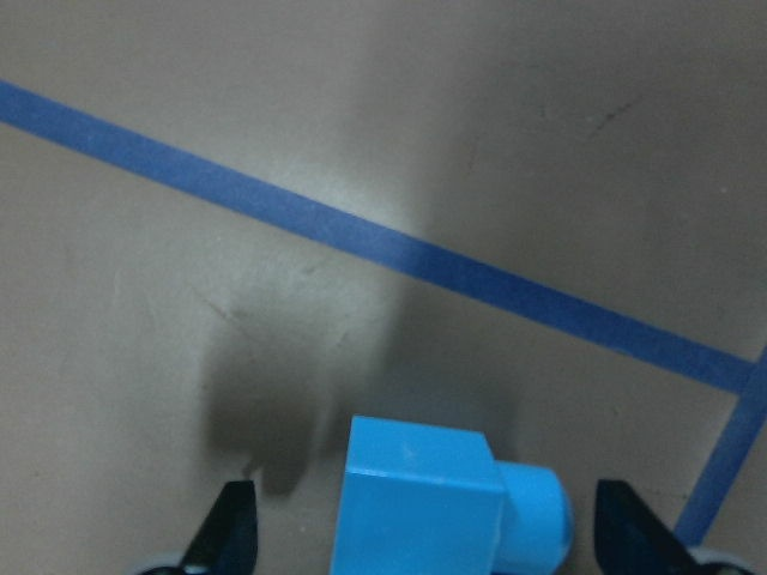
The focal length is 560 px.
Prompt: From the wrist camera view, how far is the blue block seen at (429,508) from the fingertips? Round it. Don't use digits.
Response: three centimetres

